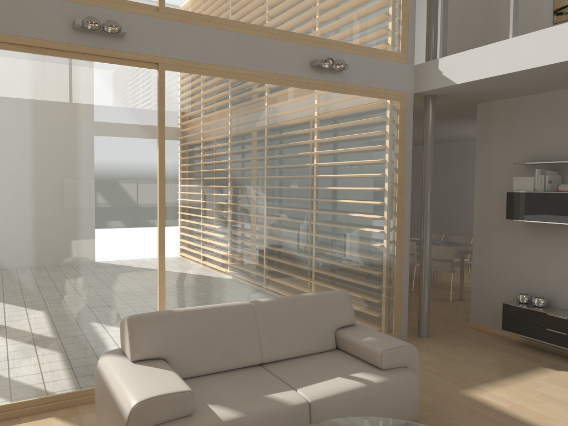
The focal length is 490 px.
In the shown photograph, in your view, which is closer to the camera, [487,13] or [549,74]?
[549,74]

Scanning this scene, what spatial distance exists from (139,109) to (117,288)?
142cm

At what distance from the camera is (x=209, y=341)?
329 centimetres

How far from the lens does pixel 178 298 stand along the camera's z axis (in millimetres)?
4101

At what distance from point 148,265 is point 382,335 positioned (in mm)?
1919

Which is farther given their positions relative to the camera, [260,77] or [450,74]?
[450,74]

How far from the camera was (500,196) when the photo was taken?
223 inches

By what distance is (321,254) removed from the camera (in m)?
4.81

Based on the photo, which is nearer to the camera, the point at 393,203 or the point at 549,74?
the point at 549,74

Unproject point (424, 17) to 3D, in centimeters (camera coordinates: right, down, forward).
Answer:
(265, -370, 932)

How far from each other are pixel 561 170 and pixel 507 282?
139 cm

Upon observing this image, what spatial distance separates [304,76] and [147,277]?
2305mm

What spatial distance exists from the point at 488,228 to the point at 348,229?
1.96 meters

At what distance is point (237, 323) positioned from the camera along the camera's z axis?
343cm

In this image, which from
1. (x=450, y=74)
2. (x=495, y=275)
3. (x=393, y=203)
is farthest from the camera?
(x=495, y=275)

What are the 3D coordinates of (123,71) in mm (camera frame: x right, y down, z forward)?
(-1242, -1092, 3804)

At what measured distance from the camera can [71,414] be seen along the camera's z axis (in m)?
3.59

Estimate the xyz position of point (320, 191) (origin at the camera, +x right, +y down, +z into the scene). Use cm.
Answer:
(36, -21, 477)

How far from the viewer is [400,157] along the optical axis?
5.26 m

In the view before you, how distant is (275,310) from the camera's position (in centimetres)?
361

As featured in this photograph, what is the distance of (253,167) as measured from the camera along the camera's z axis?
14.4 ft

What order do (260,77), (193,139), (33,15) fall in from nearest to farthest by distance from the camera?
(33,15), (193,139), (260,77)

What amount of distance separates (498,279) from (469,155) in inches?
217
